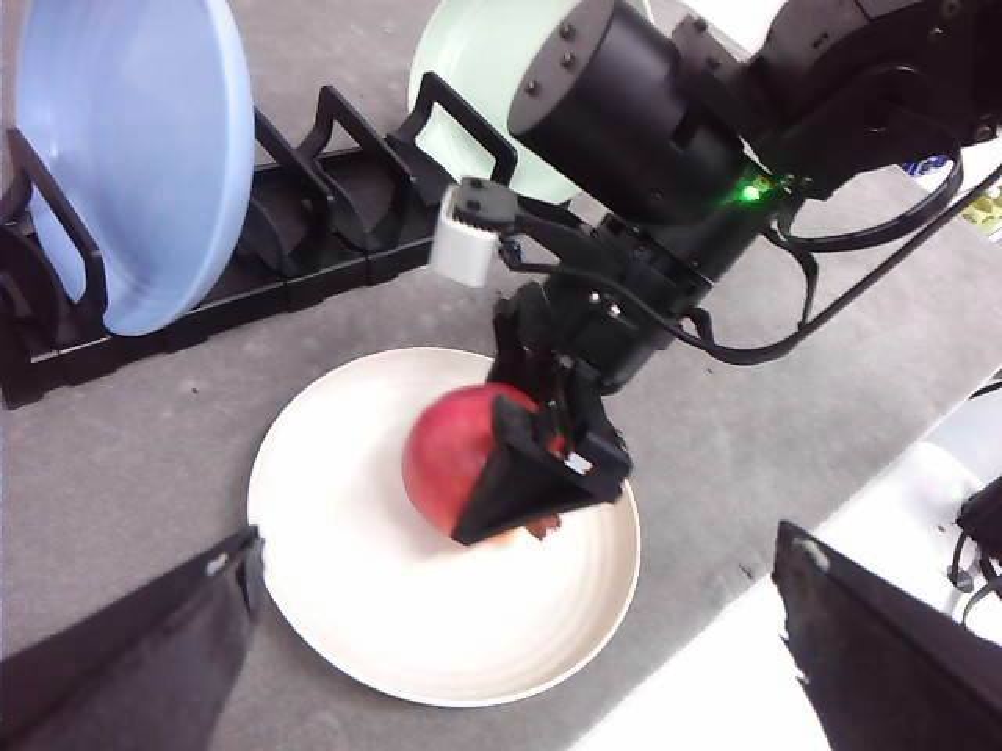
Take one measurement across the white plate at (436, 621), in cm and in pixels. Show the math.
Actual size ≈ 20.0 cm
Opposite edges: (292, 404), (578, 668)
Size in the image = √((578 - 292)² + (668 - 404)²) = 389 px
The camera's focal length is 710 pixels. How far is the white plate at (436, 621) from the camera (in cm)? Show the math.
Depth = focal length × actual size / size in the image = 710 × 20.0 / 389 = 36.5 cm
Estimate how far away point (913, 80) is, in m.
0.23
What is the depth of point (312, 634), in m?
0.32
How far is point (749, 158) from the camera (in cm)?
28.3
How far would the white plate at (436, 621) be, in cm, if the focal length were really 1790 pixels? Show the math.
Depth = focal length × actual size / size in the image = 1790 × 20.0 / 389 = 92.0 cm
